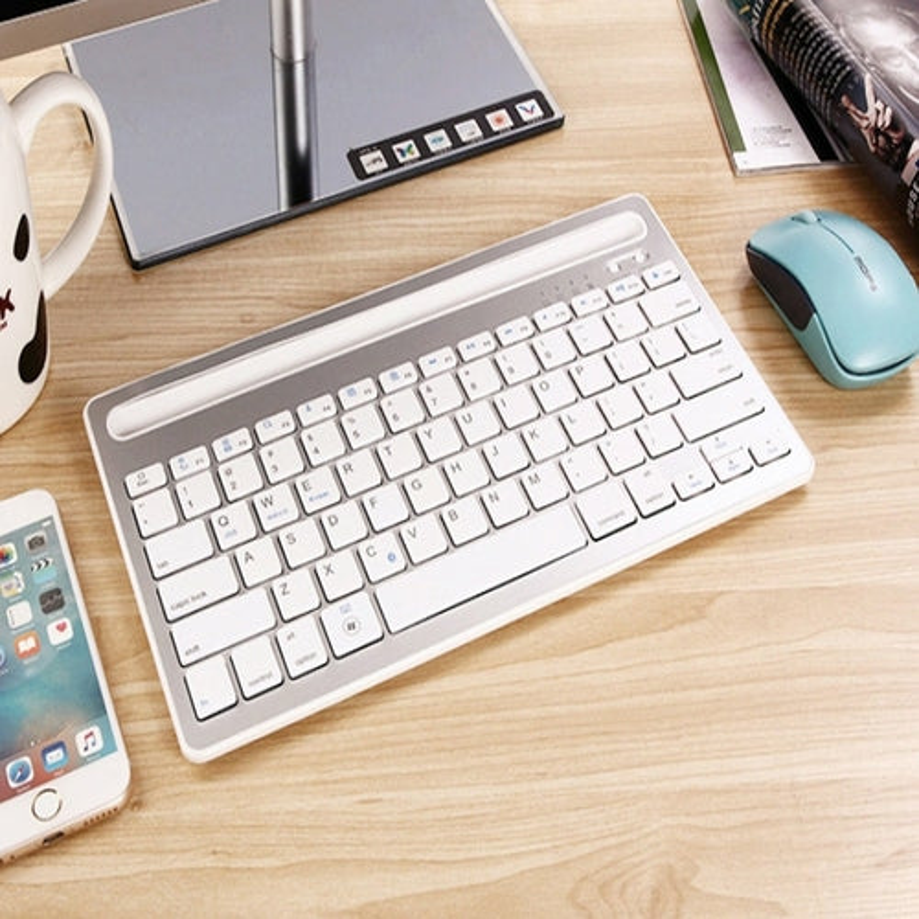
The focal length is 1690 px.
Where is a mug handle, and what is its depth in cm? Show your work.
Location: (100, 175)
Opposite edges: (59, 72), (63, 285)
Size in the image = √((63 − 59)² + (285 − 72)²) = 213 px
Actual size ≈ 7.8 cm
Depth = focal length × actual size ÷ size in the image = 1690 × 7.8 ÷ 213 = 61.9 cm
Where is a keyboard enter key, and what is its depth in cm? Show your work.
Location: (704, 372)
Opposite edges: (675, 383), (734, 363)
Size in the image = √((734 − 675)² + (383 − 363)²) = 62 px
Actual size ≈ 2.4 cm
Depth = focal length × actual size ÷ size in the image = 1690 × 2.4 ÷ 62 = 65.4 cm
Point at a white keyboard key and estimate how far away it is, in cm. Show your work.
Location: (482, 561)
Opposite edges: (383, 611), (578, 524)
Size in the image = √((578 − 383)² + (611 − 524)²) = 214 px
Actual size ≈ 7.6 cm
Depth = focal length × actual size ÷ size in the image = 1690 × 7.6 ÷ 214 = 60.0 cm
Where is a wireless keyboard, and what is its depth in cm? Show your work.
Location: (429, 465)
Opposite edges: (136, 592), (732, 339)
Size in the image = √((732 − 136)² + (592 − 339)²) = 647 px
Actual size ≈ 23.8 cm
Depth = focal length × actual size ÷ size in the image = 1690 × 23.8 ÷ 647 = 62.2 cm
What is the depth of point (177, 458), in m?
0.621
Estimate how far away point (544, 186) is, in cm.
71.2
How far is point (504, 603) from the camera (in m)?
0.600
